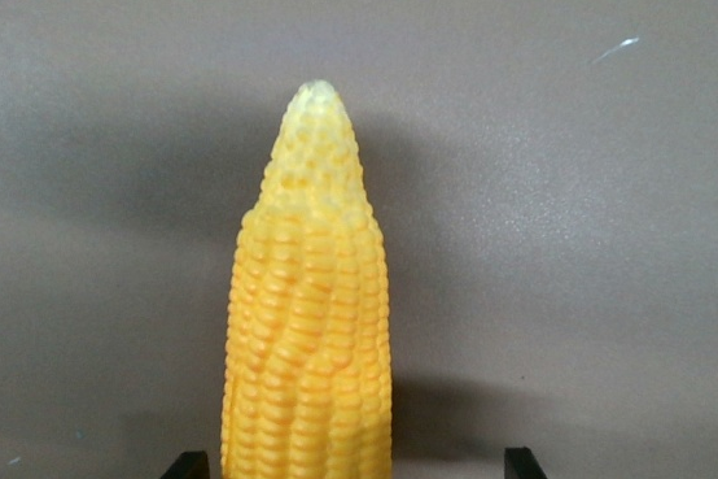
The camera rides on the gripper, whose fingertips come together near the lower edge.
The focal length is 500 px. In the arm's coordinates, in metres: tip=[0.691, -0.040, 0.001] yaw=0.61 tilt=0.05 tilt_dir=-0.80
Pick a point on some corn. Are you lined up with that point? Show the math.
Corn: at (306, 414)
Where the gripper would land: (358, 457)
Error right in the picture ≈ -0.011 m
Error up in the picture ≈ 0.032 m
Picture right, in the arm's axes = (cos(yaw), sin(yaw)) = (cos(0.61), sin(0.61)) = (0.820, 0.573)
Picture up, in the arm's axes = (-sin(yaw), cos(yaw)) = (-0.573, 0.820)
Move = error right * picture right + error up * picture up = -0.011 * (0.820, 0.573) + 0.032 * (-0.573, 0.820) = (-0.027, 0.020) m
New position = tip + move = (0.691, -0.040) + (-0.027, 0.020) = (0.664, -0.020) m
Distance to move = sqrt((-0.027)^2 + 0.020^2) = 0.034 m
Lined up (within 0.02 m)? 0.034 >= 0.02, so no
